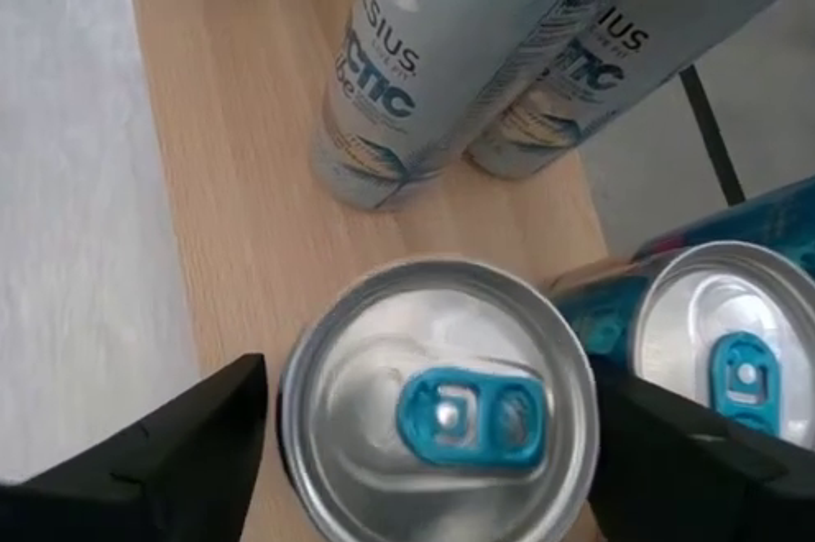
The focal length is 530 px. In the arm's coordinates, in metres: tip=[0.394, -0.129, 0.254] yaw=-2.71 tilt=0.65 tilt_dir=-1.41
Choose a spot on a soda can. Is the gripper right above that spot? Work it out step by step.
Soda can: at (441, 417)
Going straight down, the gripper lands at: (408, 383)
Gap right in the image ≈ -0.002 m
Gap up in the image ≈ -0.008 m
Image right, in the arm's axes = (cos(yaw), sin(yaw)) = (cos(-2.71), sin(-2.71)) = (-0.908, -0.418)
Image up, in the arm's axes = (-sin(yaw), cos(yaw)) = (0.418, -0.908)
Move = gap right × image right + gap up × image up = -0.002 × (-0.908, -0.418) + (-0.008) × (0.418, -0.908) = (-0.002, 0.008) m
Target = tip + move = (0.394, -0.129) + (-0.002, 0.008) = (0.392, -0.121) m
Distance to move = √((-0.002)² + 0.008²) = 0.008 m
Lined up (within 0.02 m)? 0.008 < 0.02, so yes
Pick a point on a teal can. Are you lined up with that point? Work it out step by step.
Teal can: at (732, 355)
Going straight down, the gripper lands at: (408, 383)
Gap right in the image ≈ 0.059 m
Gap up in the image ≈ 0.005 m
Image right, in the arm's axes = (cos(yaw), sin(yaw)) = (cos(-2.71), sin(-2.71)) = (-0.908, -0.418)
Image up, in the arm's axes = (-sin(yaw), cos(yaw)) = (0.418, -0.908)
Move = gap right × image right + gap up × image up = 0.059 × (-0.908, -0.418) + 0.005 × (0.418, -0.908) = (-0.051, -0.029) m
Target = tip + move = (0.394, -0.129) + (-0.051, -0.029) = (0.343, -0.158) m
Distance to move = √((-0.051)² + (-0.029)²) = 0.059 m
Lined up (within 0.02 m)? 0.059 ≥ 0.02, so no
